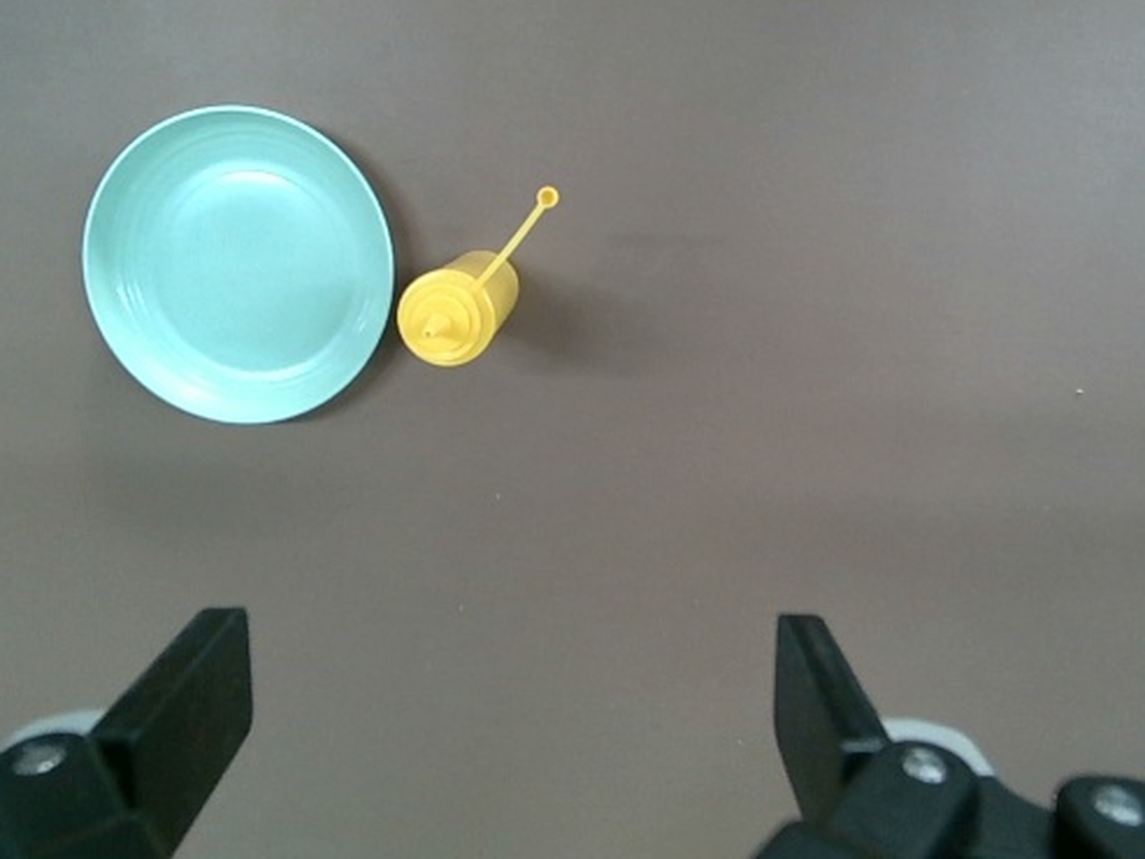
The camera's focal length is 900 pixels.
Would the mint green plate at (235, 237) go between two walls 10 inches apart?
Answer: Yes.
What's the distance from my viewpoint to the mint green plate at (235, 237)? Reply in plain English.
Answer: 22.7 inches, roughly.
